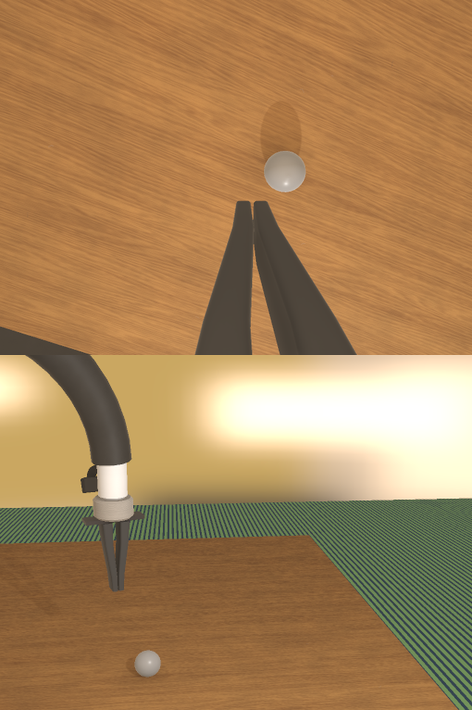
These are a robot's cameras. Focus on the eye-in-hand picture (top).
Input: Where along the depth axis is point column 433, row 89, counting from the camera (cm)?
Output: 28.8 centimetres
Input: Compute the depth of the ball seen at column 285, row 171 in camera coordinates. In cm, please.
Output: 26.7 centimetres
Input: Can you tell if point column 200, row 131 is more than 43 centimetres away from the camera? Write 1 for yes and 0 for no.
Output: 0
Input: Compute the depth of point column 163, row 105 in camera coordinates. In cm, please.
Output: 29.1 centimetres
